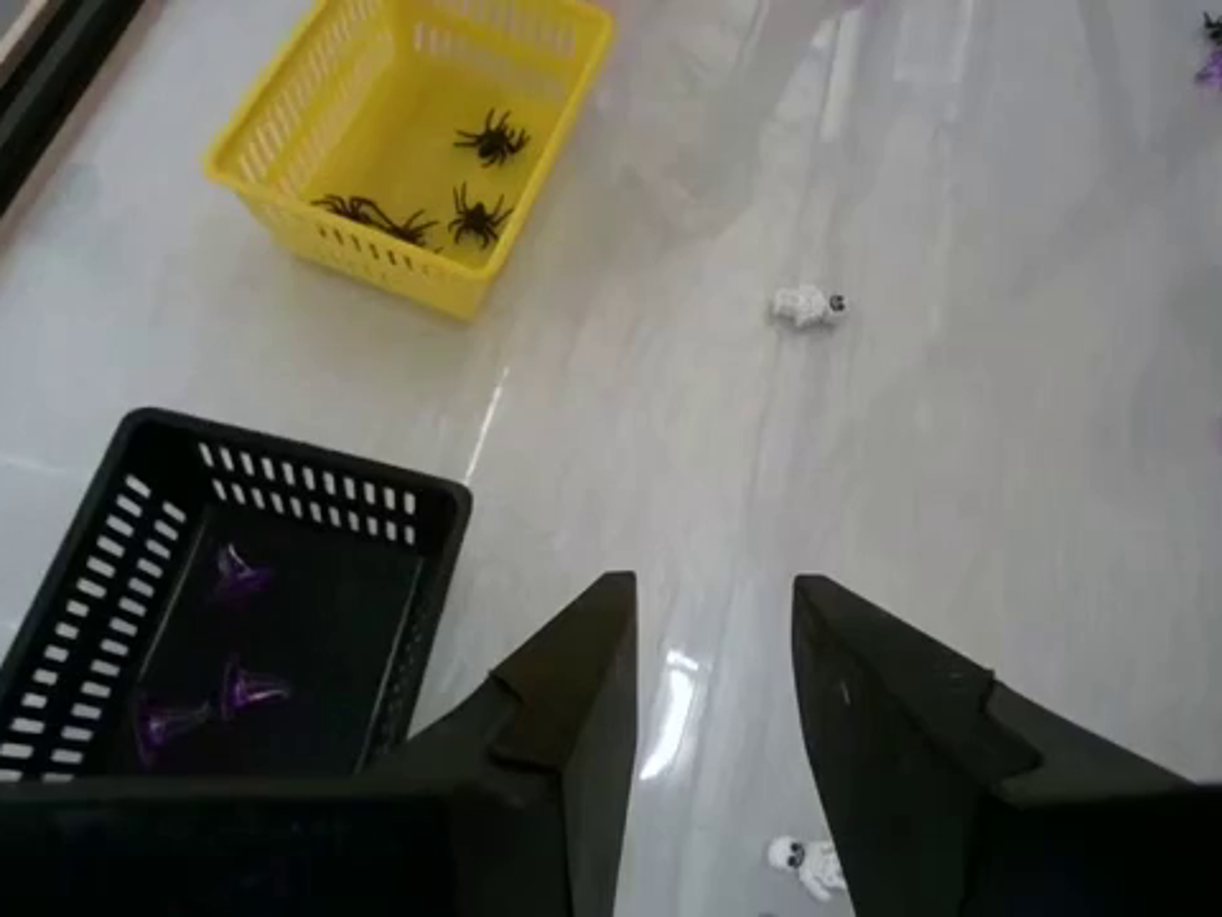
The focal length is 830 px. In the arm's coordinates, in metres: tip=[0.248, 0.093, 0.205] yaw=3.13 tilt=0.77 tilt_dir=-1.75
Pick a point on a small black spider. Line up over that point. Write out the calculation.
Small black spider: pixel (497, 141)
Spot straight below the gripper: (577, 745)
Gap right in the picture ≈ -0.048 m
Gap up in the picture ≈ 0.265 m
Picture right, in the arm's axes = (cos(yaw), sin(yaw)) = (cos(3.13), sin(3.13)) = (-1.000, 0.012)
Picture up, in the arm's axes = (-sin(yaw), cos(yaw)) = (-0.012, -1.000)
Move = gap right × picture right + gap up × picture up = -0.048 × (-1.000, 0.012) + 0.265 × (-0.012, -1.000) = (0.045, -0.266) m
Target = tip + move = (0.248, 0.093) + (0.045, -0.266) = (0.293, -0.173) m
Distance to move = √(0.045² + (-0.266)²) = 0.270 m
Lined up before moving (within 0.02 m)? 0.270 ≥ 0.02, so no
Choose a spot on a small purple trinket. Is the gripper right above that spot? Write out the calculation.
Small purple trinket: pixel (255, 689)
Spot straight below the gripper: (577, 745)
Gap right in the picture ≈ -0.112 m
Gap up in the picture ≈ 0.016 m
Picture right, in the arm's axes = (cos(yaw), sin(yaw)) = (cos(3.13), sin(3.13)) = (-1.000, 0.012)
Picture up, in the arm's axes = (-sin(yaw), cos(yaw)) = (-0.012, -1.000)
Move = gap right × picture right + gap up × picture up = -0.112 × (-1.000, 0.012) + 0.016 × (-0.012, -1.000) = (0.112, -0.017) m
Target = tip + move = (0.248, 0.093) + (0.112, -0.017) = (0.360, 0.076) m
Distance to move = √(0.112² + (-0.017)²) = 0.113 m
Lined up (within 0.02 m)? 0.113 ≥ 0.02, so no
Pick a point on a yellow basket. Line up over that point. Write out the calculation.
Yellow basket: pixel (390, 75)
Spot straight below the gripper: (577, 745)
Gap right in the picture ≈ -0.099 m
Gap up in the picture ≈ 0.295 m
Picture right, in the arm's axes = (cos(yaw), sin(yaw)) = (cos(3.13), sin(3.13)) = (-1.000, 0.012)
Picture up, in the arm's axes = (-sin(yaw), cos(yaw)) = (-0.012, -1.000)
Move = gap right × picture right + gap up × picture up = -0.099 × (-1.000, 0.012) + 0.295 × (-0.012, -1.000) = (0.095, -0.296) m
Target = tip + move = (0.248, 0.093) + (0.095, -0.296) = (0.343, -0.203) m
Distance to move = √(0.095² + (-0.296)²) = 0.311 m
Lined up before moving (within 0.02 m)? 0.311 ≥ 0.02, so no
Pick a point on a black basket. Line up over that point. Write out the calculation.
Black basket: pixel (136, 638)
Spot straight below the gripper: (577, 745)
Gap right in the picture ≈ -0.150 m
Gap up in the picture ≈ 0.030 m
Picture right, in the arm's axes = (cos(yaw), sin(yaw)) = (cos(3.13), sin(3.13)) = (-1.000, 0.012)
Picture up, in the arm's axes = (-sin(yaw), cos(yaw)) = (-0.012, -1.000)
Move = gap right × picture right + gap up × picture up = -0.150 × (-1.000, 0.012) + 0.030 × (-0.012, -1.000) = (0.150, -0.032) m
Target = tip + move = (0.248, 0.093) + (0.150, -0.032) = (0.398, 0.061) m
Distance to move = √(0.150² + (-0.032)²) = 0.153 m
Lined up before moving (within 0.02 m)? 0.153 ≥ 0.02, so no
